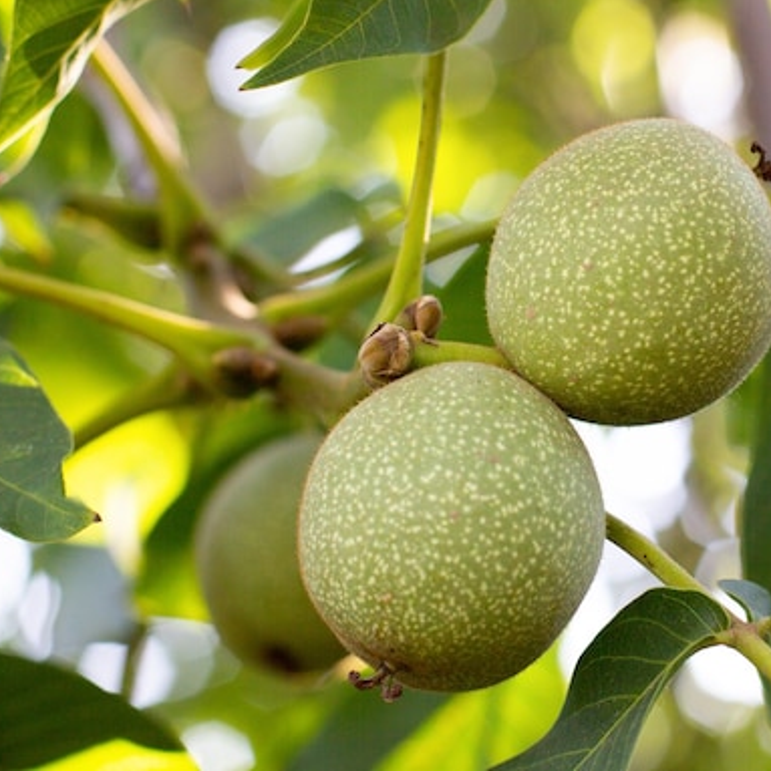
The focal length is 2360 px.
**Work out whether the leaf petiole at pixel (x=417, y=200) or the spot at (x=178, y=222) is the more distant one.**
My answer is the spot at (x=178, y=222).

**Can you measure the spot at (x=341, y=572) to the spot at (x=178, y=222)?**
I'd say 16.0 cm.

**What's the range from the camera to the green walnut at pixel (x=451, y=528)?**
It's about 32.4 cm away.

